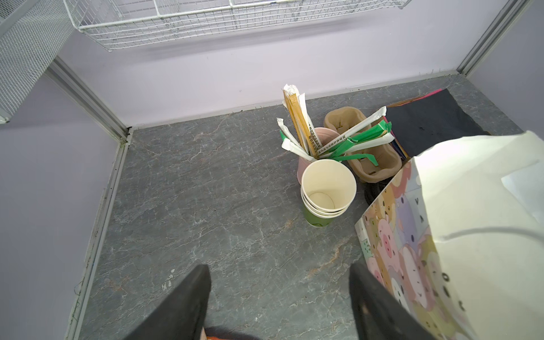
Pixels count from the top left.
### Is the fingertip distance to the pink cup shorter than 30 centimeters? Return a boolean.
False

